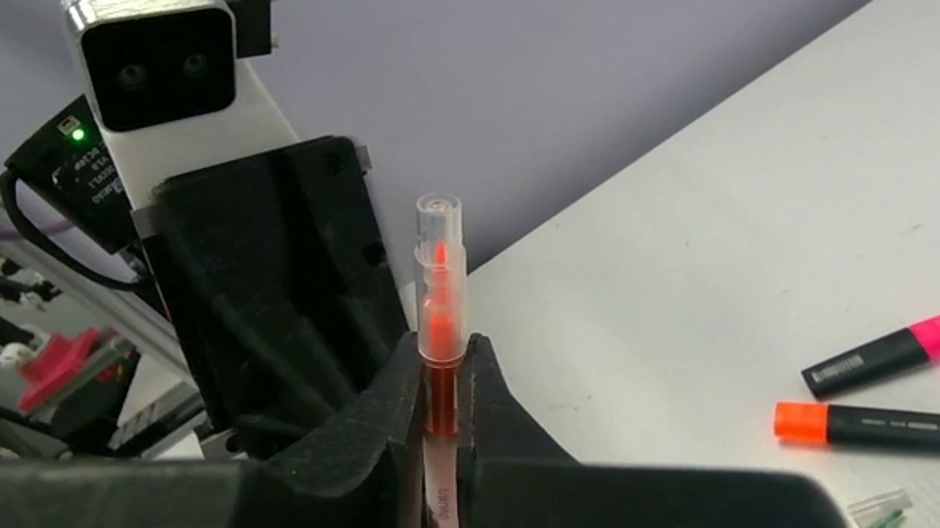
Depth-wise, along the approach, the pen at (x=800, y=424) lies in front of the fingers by 10.7 cm.
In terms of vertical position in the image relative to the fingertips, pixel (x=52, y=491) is further down.
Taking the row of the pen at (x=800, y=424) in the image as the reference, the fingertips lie above it.
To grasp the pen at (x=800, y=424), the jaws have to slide right.
